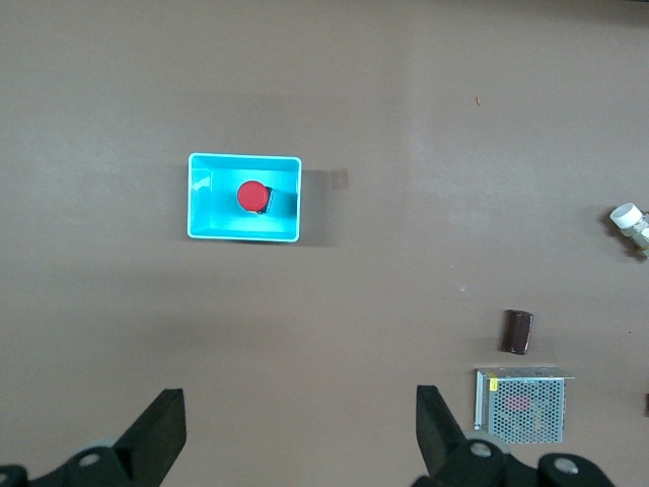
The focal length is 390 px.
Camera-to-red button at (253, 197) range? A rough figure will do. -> Around 491 mm.
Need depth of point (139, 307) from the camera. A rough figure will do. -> Around 576 mm.
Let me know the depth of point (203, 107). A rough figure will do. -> Around 558 mm.
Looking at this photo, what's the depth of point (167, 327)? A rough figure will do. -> Around 579 mm.
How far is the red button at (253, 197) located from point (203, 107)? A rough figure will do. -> Around 175 mm.
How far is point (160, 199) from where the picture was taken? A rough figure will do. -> Around 566 mm.
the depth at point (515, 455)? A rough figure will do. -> Around 595 mm.
